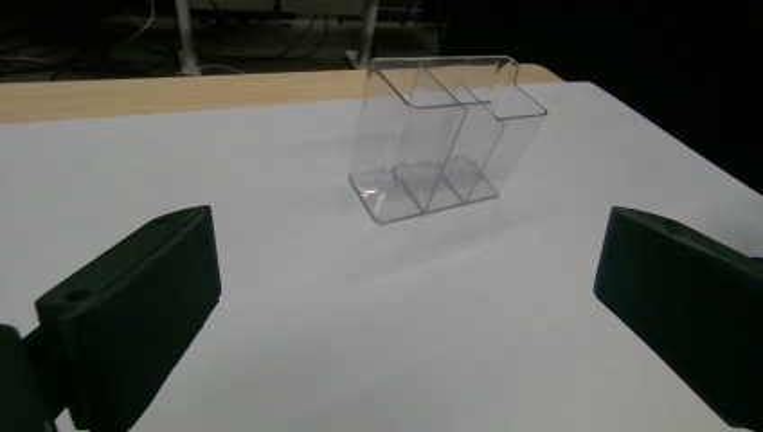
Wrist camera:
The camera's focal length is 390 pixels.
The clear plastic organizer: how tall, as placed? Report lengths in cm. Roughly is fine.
10 cm.
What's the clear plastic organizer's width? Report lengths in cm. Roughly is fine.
13 cm.
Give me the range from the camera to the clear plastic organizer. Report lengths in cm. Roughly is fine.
25 cm.
